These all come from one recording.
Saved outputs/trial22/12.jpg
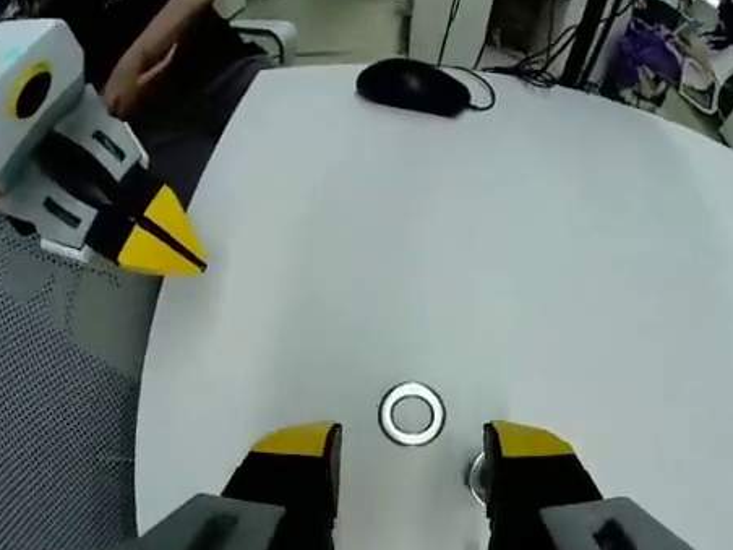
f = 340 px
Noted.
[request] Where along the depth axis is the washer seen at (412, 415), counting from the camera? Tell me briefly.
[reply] Approximately 17.5 centimetres.
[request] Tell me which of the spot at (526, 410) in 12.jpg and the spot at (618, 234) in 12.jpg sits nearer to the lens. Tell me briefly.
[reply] The spot at (526, 410) in 12.jpg, I think.
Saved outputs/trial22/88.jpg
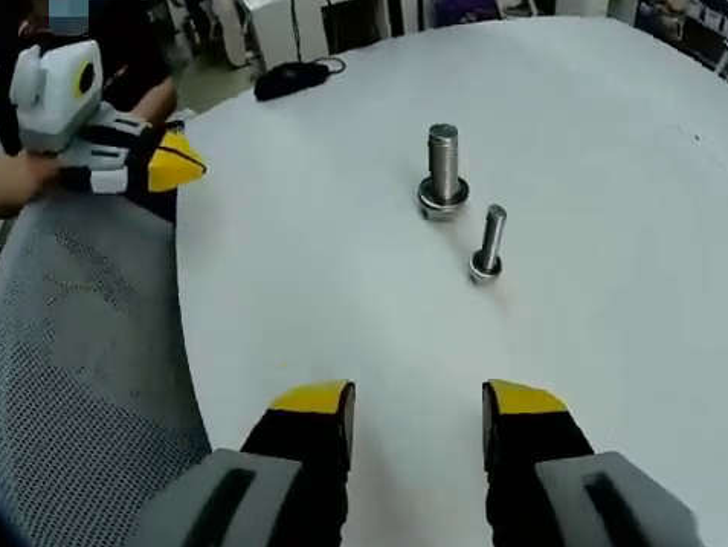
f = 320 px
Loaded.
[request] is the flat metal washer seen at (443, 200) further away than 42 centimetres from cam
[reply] no
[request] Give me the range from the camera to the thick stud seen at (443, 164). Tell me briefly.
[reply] Estimated at 18.6 centimetres.
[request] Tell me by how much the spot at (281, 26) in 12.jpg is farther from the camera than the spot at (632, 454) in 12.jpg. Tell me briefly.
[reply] About 59.6 centimetres.
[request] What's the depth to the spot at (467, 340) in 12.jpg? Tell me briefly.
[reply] 19.5 centimetres.
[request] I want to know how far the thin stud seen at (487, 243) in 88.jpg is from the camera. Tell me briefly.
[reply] Depth: 16.8 centimetres.
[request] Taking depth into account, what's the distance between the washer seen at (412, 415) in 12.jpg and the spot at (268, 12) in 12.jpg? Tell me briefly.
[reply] Just about 412.3 centimetres.
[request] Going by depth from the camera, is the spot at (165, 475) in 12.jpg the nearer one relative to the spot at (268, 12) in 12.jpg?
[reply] yes
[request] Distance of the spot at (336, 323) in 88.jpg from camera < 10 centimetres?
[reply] no
